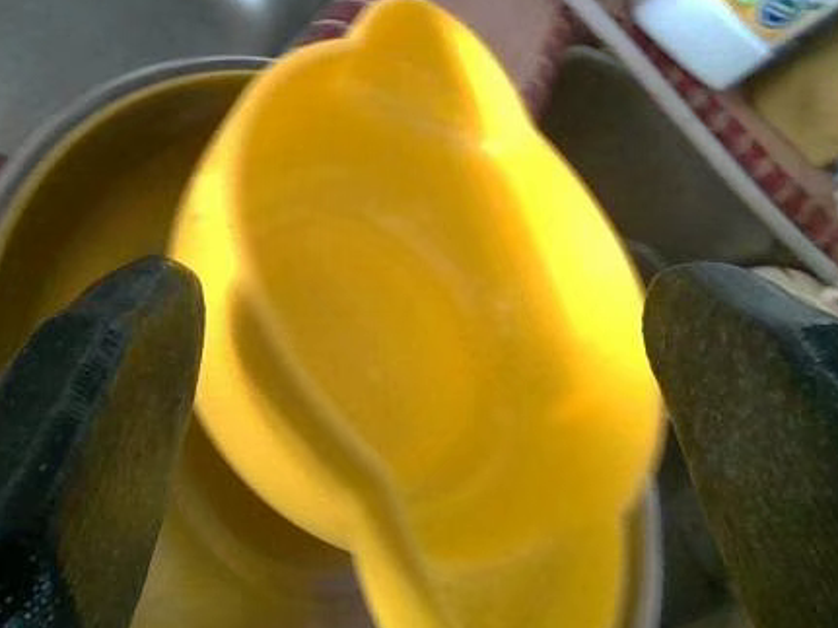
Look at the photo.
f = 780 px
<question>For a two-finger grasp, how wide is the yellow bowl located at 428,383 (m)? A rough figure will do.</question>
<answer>roughly 0.12 m</answer>
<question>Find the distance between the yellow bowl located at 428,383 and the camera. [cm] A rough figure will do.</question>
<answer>roughly 20 cm</answer>
